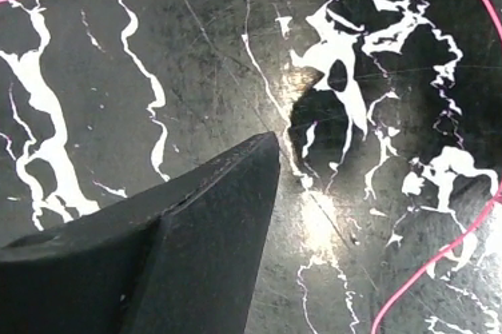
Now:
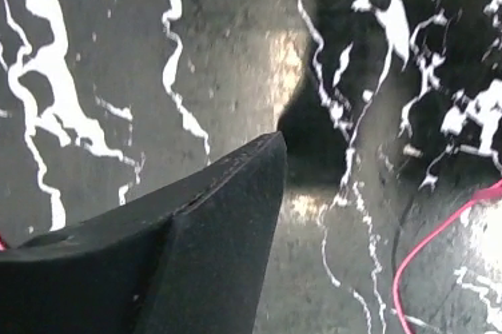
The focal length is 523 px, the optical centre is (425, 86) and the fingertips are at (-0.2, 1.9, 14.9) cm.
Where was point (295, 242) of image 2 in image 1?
[278, 300]
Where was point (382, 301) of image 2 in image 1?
out of view
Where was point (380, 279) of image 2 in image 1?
[359, 331]
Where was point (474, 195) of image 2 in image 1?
[437, 250]
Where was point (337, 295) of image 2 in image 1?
out of view
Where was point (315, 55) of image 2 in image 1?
[284, 133]
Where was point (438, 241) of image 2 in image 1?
[408, 293]
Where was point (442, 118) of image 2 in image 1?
[402, 182]
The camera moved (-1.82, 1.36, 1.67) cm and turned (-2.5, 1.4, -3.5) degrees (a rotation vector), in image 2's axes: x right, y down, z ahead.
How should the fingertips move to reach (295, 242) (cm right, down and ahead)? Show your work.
In image 1: (278, 300)
Lens distortion: small
Corrected for the turn = (278, 300) rotated by (2.5, -1.4, 3.5) degrees = (255, 266)
Parallax in x = 255 - 295 = -40 px
Pixels from centre = 255 - 425 = -170 px
Depth = (focal length * move right - pixels from centre * move ahead) / parallax = (523 * (-1.82) - (-170) * 1.67) / (-40) = (-951.86 - (-283.9)) / (-40) = -667.96 / (-40) = 16.7 cm
Right of the camera = (x - centre x) * depth / focal length = (295 - 425) * 16.7 / 523 = -4.2 cm
Down from the camera = (y - centre y) * depth / focal length = (242 - 86) * 16.7 / 523 = 5.0 cm
Offset = (right, down, depth) - fingertips = (-4.2, 5.0, 16.7) - (-0.2, 1.9, 14.9) = (-4.0, 3.1, 1.8) cm
Between the fingers? no
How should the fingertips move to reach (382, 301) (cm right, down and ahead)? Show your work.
In image 1: out of view, so can't triangulate
Estimated depth ~ 16.7 cm
Right of the camera = (x - centre x) * depth / focal length = (382 - 425) * 16.7 / 523 = -1.4 cm
Down from the camera = (y - centre y) * depth / focal length = (301 - 86) * 16.7 / 523 = 6.9 cm
Offset = (right, down, depth) - fingertips = (-1.4, 6.9, 16.7) - (-0.2, 1.9, 14.9) = (-1.2, 5.0, 1.8) cm
Between the fingers? no
